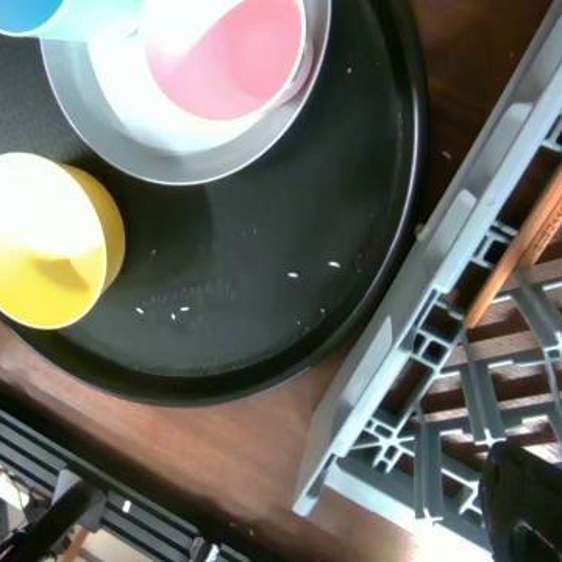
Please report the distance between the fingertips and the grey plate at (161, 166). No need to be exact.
27 cm.

